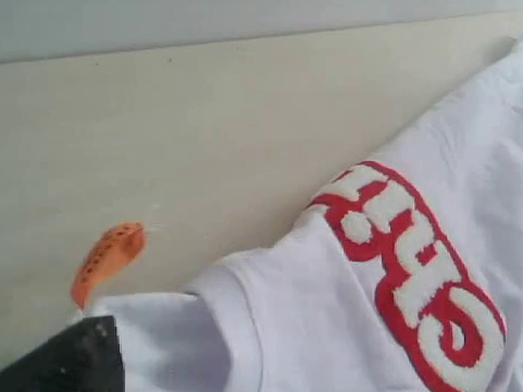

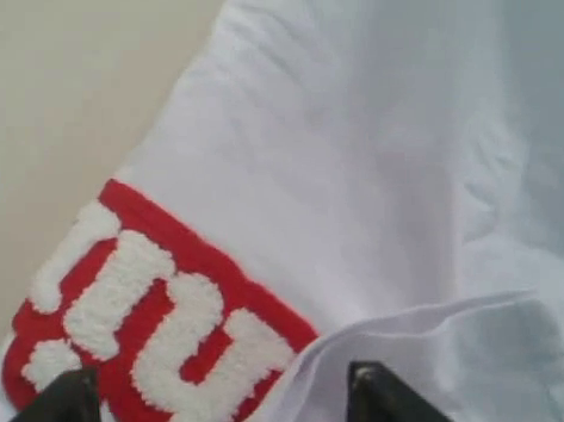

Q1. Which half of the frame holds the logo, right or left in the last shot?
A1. left

